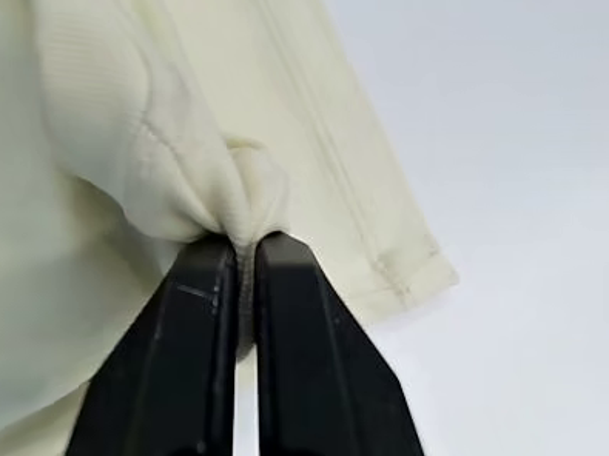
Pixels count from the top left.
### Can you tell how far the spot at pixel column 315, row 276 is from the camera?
7cm.

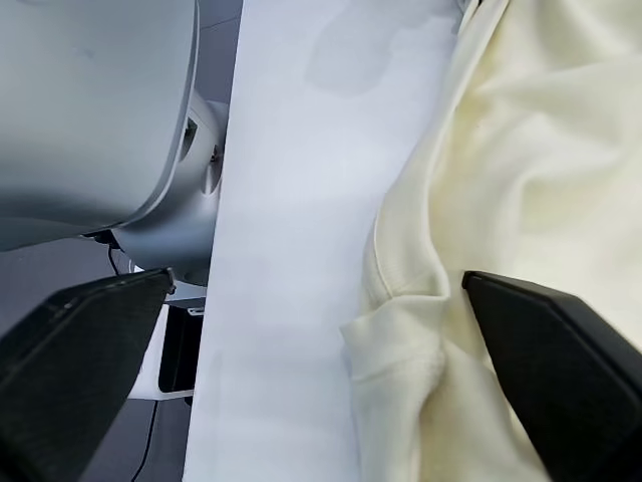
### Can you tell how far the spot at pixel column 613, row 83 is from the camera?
9cm.

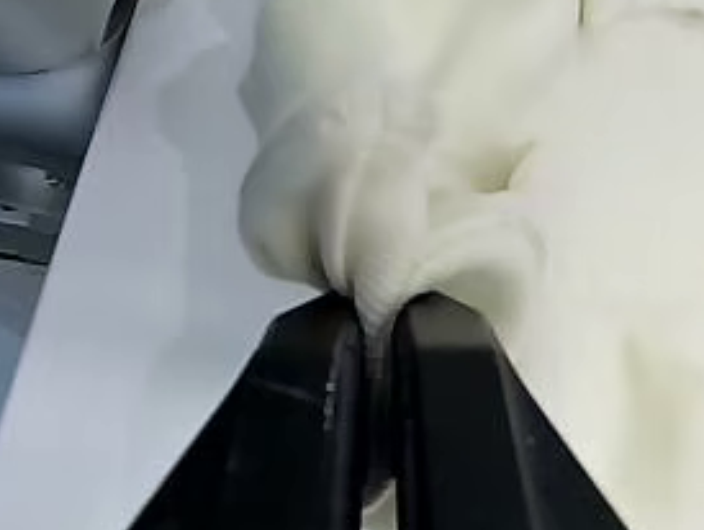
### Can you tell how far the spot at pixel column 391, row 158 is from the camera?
9cm.

